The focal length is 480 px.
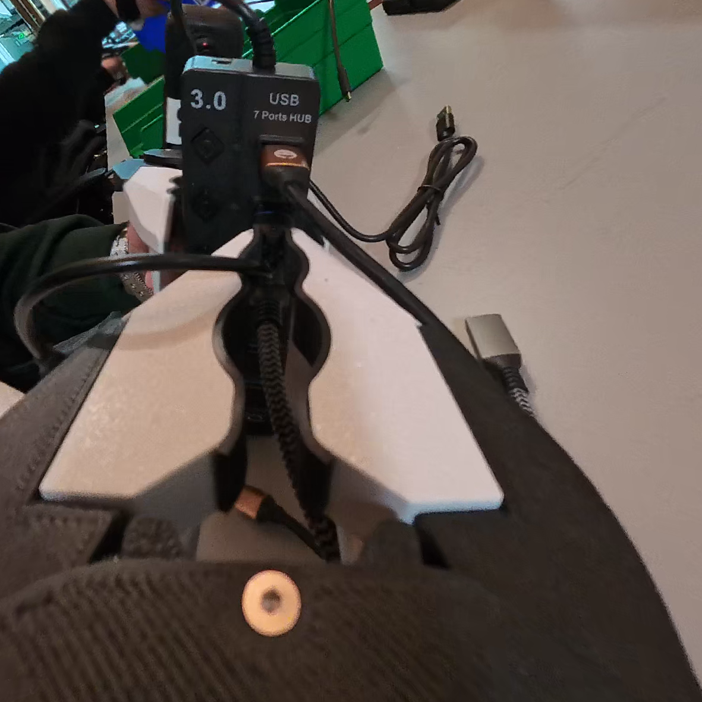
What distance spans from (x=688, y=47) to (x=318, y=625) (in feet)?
1.320

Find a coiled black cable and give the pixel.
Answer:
(427, 202)

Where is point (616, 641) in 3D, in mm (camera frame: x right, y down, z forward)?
(27, 29, 62)

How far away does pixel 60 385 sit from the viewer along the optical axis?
0.075 m

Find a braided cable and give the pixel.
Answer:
(275, 381)

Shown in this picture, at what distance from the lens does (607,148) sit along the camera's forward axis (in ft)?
0.933

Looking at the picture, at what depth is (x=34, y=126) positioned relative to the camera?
2.292ft

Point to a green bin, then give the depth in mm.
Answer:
(321, 35), 442 mm

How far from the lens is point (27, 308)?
107mm

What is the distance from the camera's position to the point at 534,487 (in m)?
0.074

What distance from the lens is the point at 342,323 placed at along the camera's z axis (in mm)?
96

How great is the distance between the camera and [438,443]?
77 millimetres

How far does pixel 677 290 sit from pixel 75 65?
0.829 metres

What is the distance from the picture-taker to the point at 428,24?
0.538 meters

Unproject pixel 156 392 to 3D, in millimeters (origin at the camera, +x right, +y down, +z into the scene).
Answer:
(-33, 6, 77)

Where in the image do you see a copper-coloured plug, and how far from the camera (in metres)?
[281, 167], 0.144 metres
